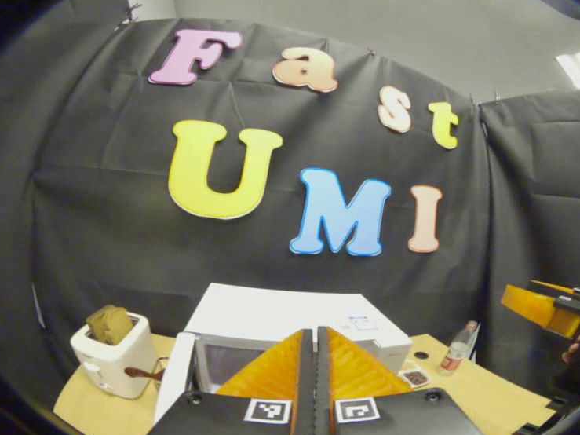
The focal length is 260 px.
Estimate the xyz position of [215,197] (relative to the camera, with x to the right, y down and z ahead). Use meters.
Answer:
(-0.227, -0.068, 0.734)

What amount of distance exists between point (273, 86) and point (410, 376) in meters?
1.194

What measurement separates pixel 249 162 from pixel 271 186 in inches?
4.42

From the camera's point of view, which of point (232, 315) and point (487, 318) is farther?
point (487, 318)

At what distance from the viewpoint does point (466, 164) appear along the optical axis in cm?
99.2

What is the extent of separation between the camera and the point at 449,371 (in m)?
0.502

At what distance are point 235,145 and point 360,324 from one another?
68.1 cm

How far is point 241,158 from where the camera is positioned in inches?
30.46

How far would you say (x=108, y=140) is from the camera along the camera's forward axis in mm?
638

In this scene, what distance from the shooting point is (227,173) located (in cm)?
76.3

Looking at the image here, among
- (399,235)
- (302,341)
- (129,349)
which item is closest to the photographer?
(302,341)

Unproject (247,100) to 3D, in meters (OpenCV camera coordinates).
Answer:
(-0.157, -0.465, 0.785)

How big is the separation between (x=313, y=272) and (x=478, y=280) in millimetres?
819

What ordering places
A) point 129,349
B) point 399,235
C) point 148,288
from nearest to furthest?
1. point 129,349
2. point 148,288
3. point 399,235

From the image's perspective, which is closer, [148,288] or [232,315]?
[232,315]

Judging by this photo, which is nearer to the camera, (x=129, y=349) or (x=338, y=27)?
(x=129, y=349)

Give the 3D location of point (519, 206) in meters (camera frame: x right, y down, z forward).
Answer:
(1.007, -0.054, 0.764)

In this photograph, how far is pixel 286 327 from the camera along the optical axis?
43.3 cm

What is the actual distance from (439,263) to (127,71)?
61.20 inches

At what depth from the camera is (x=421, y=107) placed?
38.16 inches

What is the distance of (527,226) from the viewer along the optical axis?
70.8 centimetres

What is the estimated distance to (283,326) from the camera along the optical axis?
17.26 inches

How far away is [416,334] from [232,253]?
0.869m
